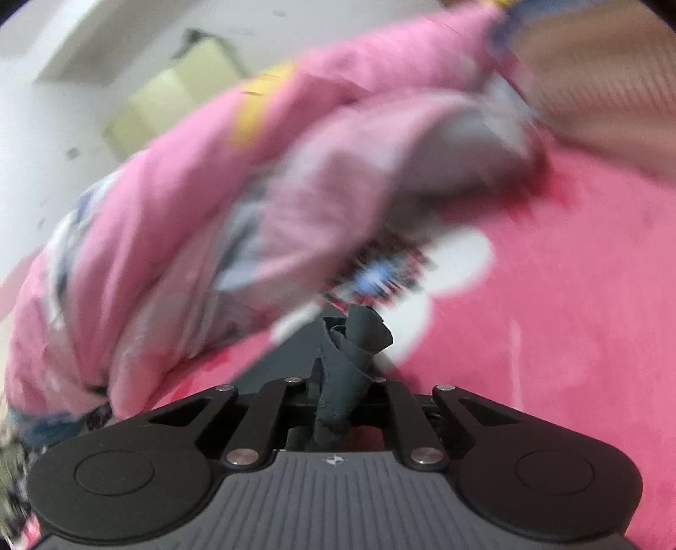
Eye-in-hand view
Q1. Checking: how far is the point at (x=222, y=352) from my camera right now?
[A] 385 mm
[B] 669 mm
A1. [A]

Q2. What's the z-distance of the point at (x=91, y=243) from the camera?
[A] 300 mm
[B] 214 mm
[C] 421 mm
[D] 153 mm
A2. [A]

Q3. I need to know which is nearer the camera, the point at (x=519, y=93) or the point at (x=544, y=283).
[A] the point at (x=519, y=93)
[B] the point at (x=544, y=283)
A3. [B]

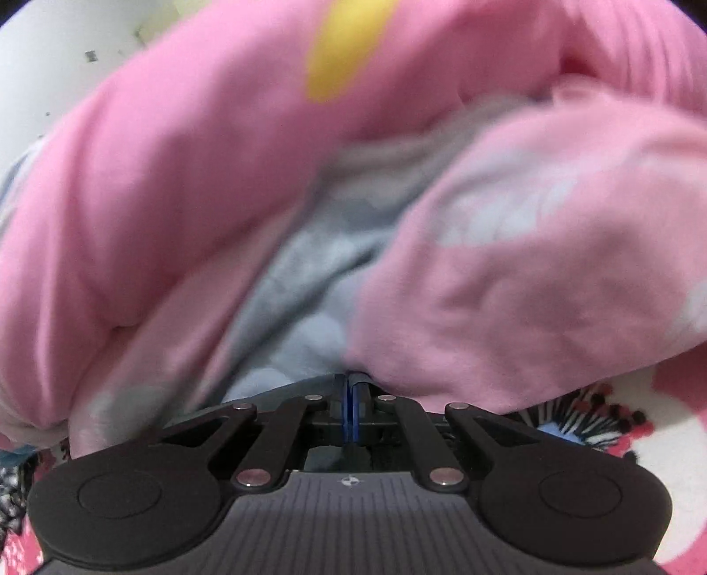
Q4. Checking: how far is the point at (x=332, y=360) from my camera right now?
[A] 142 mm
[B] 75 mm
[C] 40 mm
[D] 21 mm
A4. [A]

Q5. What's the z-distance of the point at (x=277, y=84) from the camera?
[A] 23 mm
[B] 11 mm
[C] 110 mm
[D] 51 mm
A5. [C]

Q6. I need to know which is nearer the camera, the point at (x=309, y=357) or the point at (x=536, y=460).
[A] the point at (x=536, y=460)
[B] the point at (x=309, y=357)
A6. [A]

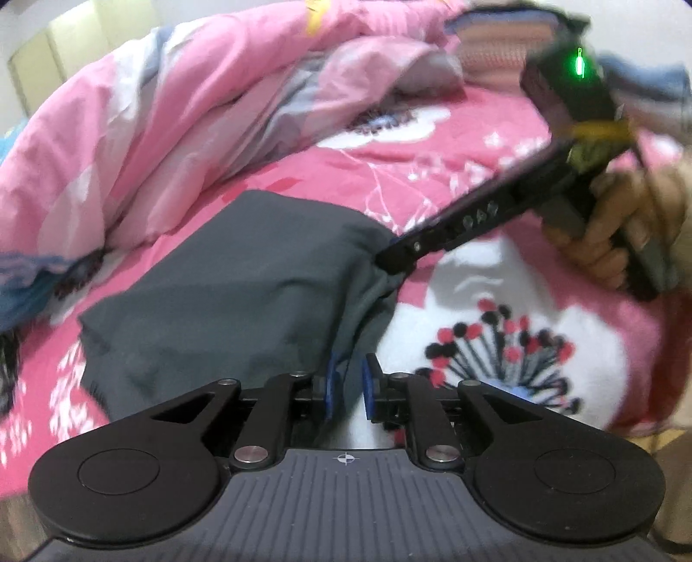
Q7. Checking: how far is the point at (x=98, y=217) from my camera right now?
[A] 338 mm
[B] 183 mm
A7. [A]

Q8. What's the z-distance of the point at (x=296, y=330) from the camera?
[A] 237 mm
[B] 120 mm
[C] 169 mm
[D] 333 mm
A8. [C]

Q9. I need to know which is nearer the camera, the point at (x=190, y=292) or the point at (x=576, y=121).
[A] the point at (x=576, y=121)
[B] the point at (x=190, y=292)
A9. [A]

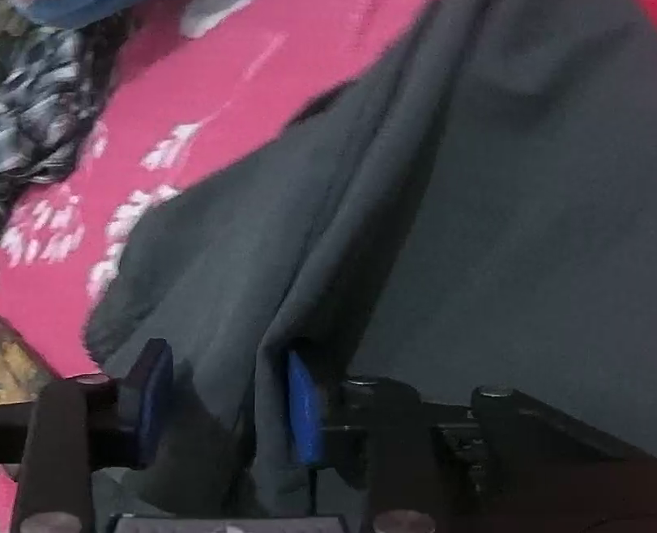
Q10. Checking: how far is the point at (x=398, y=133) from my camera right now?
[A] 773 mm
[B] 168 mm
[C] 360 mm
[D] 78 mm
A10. [B]

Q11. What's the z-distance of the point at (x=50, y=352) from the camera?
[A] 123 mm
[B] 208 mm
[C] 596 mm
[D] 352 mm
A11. [D]

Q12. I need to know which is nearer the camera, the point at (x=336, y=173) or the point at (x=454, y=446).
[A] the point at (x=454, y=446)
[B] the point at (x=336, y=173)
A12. [A]

